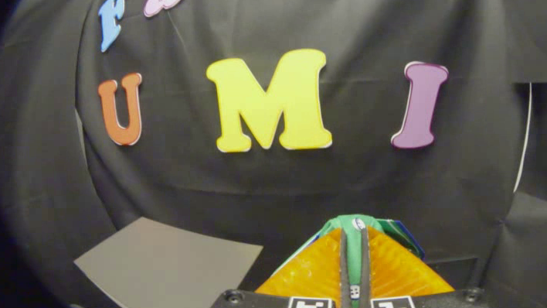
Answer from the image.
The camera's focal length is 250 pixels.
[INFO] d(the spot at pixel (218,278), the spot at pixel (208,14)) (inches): 30.5
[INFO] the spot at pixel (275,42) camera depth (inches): 24.5
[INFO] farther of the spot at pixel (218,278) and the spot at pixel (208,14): spot at pixel (208,14)
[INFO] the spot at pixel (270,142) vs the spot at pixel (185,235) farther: spot at pixel (270,142)
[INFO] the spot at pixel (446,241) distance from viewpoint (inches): 26.9
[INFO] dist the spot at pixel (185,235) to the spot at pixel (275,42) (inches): 23.7
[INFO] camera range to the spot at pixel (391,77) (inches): 22.8
